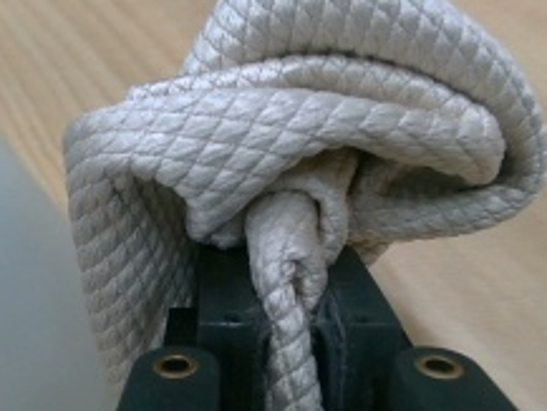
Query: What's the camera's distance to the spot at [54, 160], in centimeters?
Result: About 19.6 centimeters.
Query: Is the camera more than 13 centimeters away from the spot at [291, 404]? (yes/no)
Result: No.
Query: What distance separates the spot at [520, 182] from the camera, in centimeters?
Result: About 9.1 centimeters.
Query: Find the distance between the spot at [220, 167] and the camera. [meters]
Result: About 0.079 meters.
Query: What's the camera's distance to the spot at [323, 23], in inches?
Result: About 3.0 inches.
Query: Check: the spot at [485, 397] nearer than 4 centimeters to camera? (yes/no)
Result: No.
